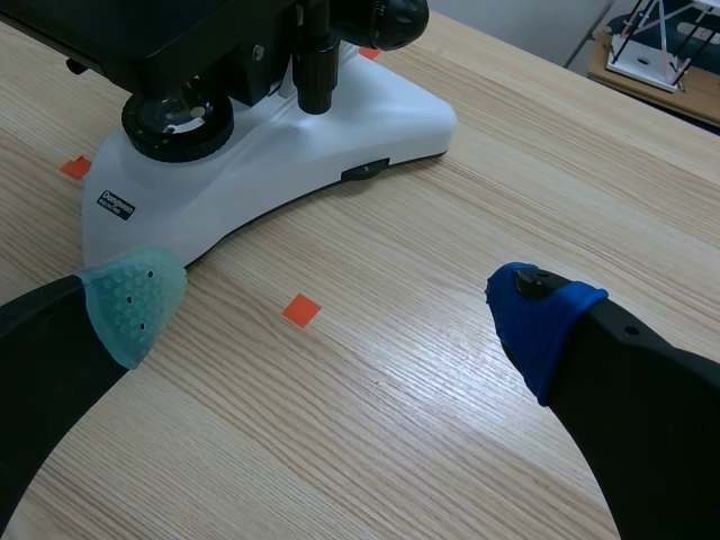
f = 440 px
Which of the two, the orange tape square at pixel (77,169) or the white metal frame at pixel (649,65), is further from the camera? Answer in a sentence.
Between the orange tape square at pixel (77,169) and the white metal frame at pixel (649,65), the one lying at greater depth is the white metal frame.
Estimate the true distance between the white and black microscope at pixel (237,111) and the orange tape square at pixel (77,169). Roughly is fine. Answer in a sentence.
From the white and black microscope at pixel (237,111) to the orange tape square at pixel (77,169) it is 16 centimeters.
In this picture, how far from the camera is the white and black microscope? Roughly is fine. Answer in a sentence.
Judging by eye, the white and black microscope is 28 centimeters from the camera.
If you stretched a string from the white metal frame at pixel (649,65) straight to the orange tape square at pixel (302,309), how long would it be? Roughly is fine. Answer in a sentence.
A straight line from the white metal frame at pixel (649,65) to the orange tape square at pixel (302,309) would be 105 centimeters long.
